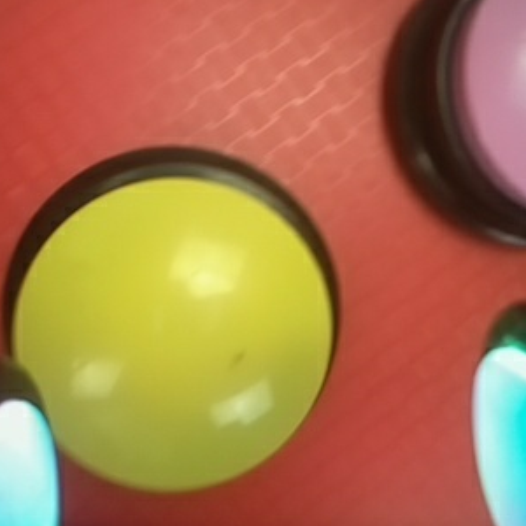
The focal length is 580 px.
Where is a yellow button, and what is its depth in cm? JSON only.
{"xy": [172, 332], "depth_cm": 12.6}
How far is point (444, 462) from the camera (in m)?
0.168
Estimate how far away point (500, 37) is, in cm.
13.8
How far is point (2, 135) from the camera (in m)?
0.150
